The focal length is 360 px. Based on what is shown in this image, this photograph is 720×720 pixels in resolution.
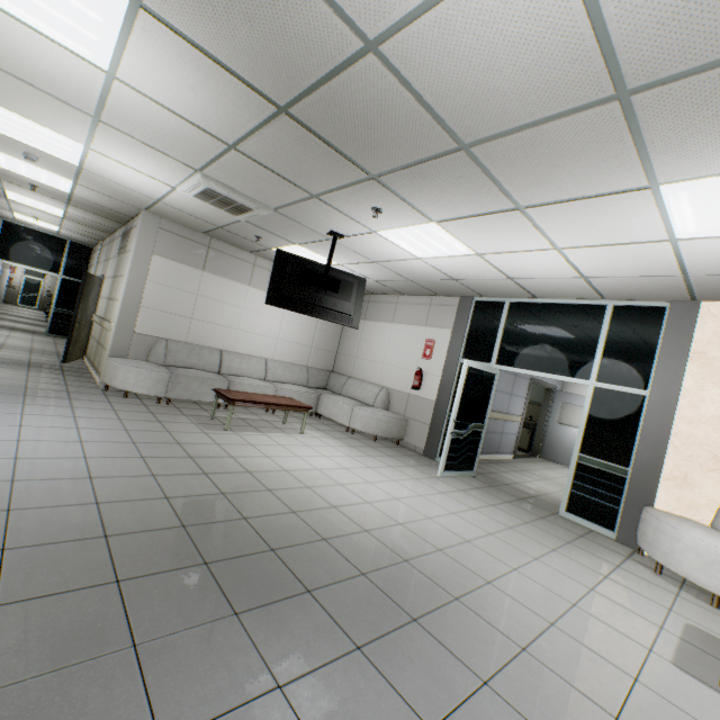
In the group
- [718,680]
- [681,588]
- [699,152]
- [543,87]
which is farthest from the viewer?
[681,588]

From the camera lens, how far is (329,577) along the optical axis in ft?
8.37

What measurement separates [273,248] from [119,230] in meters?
4.42

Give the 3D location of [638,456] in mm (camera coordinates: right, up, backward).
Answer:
(3689, -1274, -4770)

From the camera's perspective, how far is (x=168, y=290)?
6.92 metres

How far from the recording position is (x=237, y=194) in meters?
4.60

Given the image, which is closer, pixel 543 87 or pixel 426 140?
pixel 543 87

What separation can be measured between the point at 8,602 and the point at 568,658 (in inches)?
125

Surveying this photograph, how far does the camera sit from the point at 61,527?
2412mm

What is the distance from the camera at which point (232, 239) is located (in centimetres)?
700

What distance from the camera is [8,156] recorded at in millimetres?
5328

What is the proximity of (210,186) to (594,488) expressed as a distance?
6586 mm

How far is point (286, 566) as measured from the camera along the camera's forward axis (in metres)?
2.56

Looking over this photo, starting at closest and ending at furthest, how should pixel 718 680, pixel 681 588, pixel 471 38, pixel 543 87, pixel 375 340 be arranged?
1. pixel 471 38
2. pixel 543 87
3. pixel 718 680
4. pixel 681 588
5. pixel 375 340

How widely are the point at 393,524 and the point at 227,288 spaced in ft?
19.7

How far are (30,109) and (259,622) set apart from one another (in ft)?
17.2

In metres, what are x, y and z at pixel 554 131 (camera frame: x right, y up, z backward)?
(1.26, 1.49, -2.34)

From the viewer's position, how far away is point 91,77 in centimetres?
293

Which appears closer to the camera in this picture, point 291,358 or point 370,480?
point 370,480

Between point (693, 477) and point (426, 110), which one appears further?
point (693, 477)

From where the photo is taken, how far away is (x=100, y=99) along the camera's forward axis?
3.25m

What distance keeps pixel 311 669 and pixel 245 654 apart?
332 mm

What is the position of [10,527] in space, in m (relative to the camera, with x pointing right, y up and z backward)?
(-2.23, -1.06, -2.29)
